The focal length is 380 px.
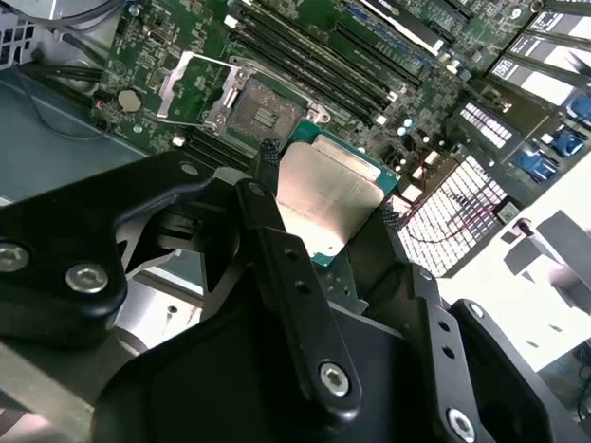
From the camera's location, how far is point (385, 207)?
0.487 feet

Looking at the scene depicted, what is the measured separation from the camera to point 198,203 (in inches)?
3.98

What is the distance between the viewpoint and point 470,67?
0.321 meters

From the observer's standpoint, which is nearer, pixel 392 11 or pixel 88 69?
pixel 392 11

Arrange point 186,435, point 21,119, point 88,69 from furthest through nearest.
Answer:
point 88,69, point 21,119, point 186,435

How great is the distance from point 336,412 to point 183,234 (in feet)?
0.210

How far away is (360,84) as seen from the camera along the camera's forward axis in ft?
1.080

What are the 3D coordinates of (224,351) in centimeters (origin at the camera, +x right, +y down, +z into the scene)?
(-1.3, 2.3, 6.6)

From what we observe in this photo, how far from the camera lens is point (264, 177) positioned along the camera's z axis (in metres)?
0.123

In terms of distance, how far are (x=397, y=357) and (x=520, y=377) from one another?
3.1 cm

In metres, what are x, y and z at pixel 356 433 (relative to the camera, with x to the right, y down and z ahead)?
(0.010, 0.035, 0.063)

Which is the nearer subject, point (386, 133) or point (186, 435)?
point (186, 435)

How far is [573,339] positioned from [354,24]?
526mm

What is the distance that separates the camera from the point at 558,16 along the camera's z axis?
0.990ft

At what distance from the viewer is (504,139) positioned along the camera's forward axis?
0.855ft

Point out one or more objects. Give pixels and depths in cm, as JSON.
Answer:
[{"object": "cpu", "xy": [323, 199], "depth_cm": 14.6}]

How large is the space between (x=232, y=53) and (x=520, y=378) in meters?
0.311

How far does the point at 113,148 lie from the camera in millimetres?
345
